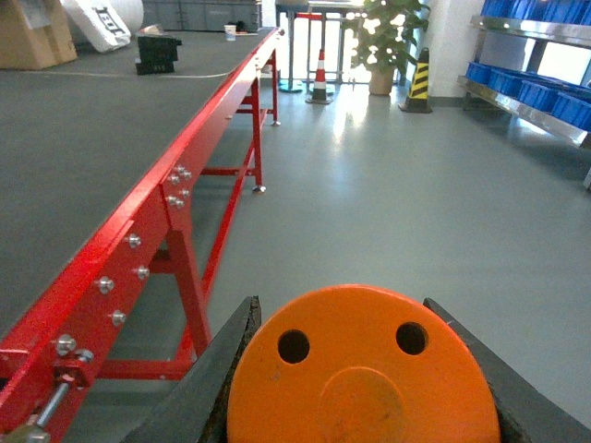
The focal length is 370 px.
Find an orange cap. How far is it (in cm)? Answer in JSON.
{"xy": [362, 370], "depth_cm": 6.3}
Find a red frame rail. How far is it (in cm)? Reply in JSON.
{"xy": [186, 176], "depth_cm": 76.3}
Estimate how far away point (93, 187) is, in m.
0.601
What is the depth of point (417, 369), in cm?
6.3
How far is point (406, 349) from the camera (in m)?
0.068
